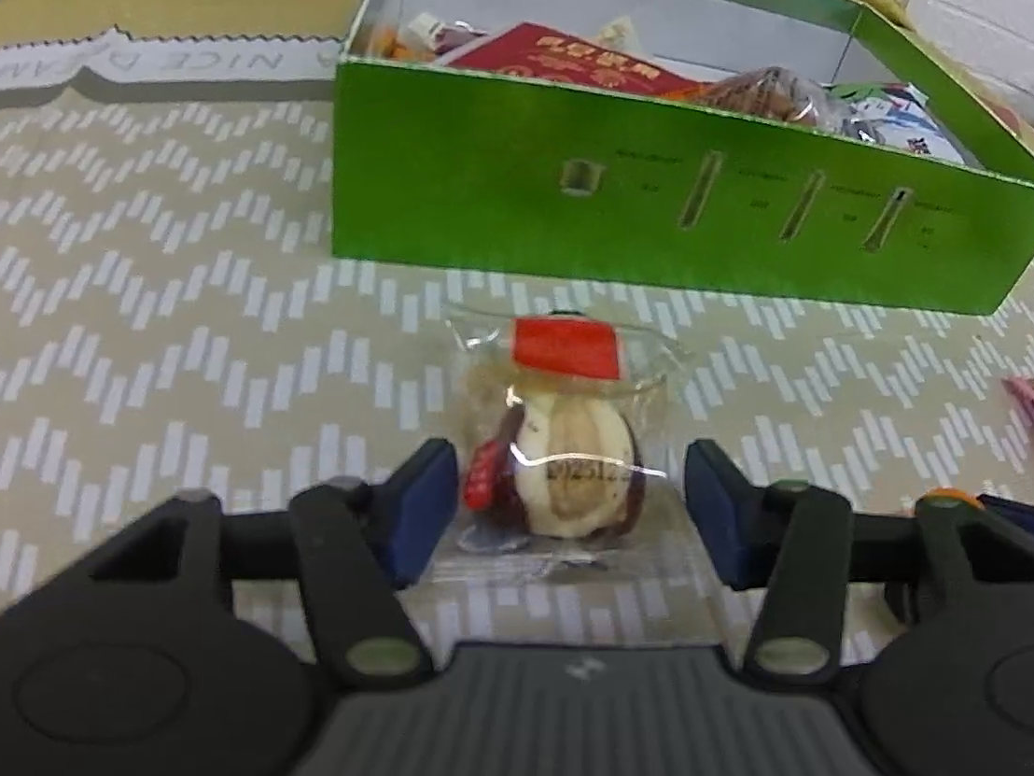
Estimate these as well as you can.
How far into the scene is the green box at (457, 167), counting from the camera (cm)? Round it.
From the lens, the green box at (457, 167) is about 19 centimeters away.
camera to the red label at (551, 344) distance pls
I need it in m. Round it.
The camera is separated from the red label at (551, 344) by 0.17 meters.
